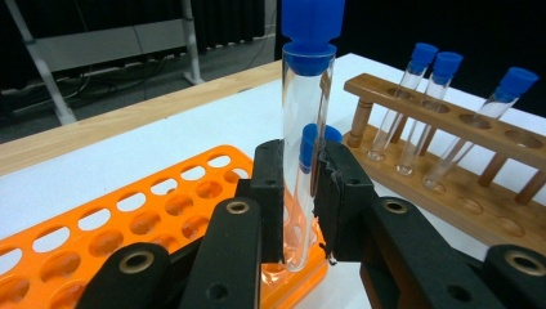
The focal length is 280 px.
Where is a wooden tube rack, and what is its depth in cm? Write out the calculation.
Pixel: (497, 214)
Edges: (430, 211), (466, 110)
Size in the image = √((466 − 430)² + (211 − 110)²) = 107 px
Physical size ≈ 9.1 cm
Depth = focal length × physical size / size in the image = 280 × 9.1 / 107 = 23.8 cm
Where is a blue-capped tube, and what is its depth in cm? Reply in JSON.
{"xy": [518, 80], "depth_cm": 17.8}
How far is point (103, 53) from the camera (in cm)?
140.5
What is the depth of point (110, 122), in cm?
37.0
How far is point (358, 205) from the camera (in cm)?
7.4
